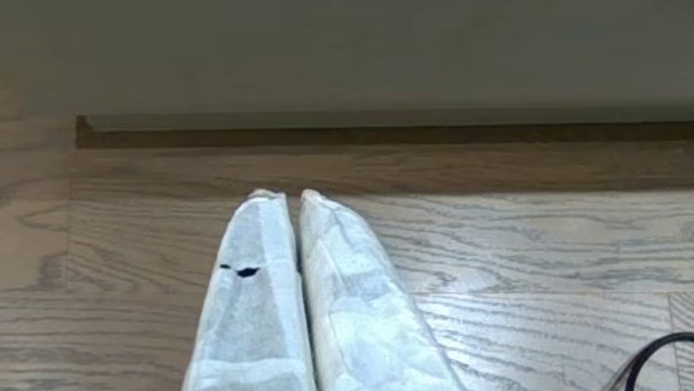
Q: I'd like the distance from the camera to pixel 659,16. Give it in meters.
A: approx. 0.736 m
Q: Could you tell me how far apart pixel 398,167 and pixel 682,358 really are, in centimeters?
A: approx. 34.4 cm
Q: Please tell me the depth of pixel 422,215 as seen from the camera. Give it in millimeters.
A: approx. 946 mm
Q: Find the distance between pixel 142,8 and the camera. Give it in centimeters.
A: approx. 67.1 cm
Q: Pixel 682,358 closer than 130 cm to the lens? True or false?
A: true
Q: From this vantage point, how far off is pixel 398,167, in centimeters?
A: approx. 96.2 cm
